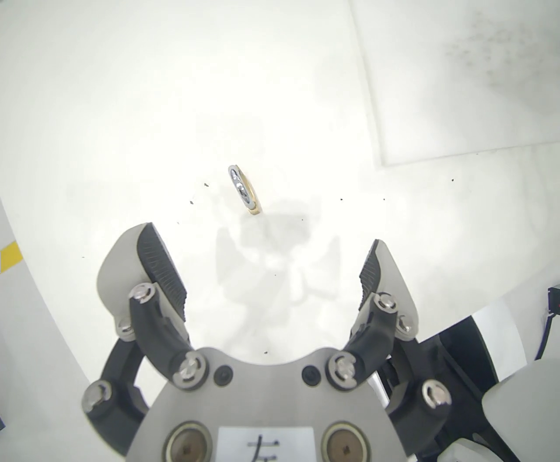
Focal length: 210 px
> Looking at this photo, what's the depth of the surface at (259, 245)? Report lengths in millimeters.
222
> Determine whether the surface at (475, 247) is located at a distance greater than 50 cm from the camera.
no
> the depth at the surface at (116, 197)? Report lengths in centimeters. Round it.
22
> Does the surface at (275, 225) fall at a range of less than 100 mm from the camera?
no
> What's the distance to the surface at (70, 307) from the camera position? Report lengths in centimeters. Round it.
23
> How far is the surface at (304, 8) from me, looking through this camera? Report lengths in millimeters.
205
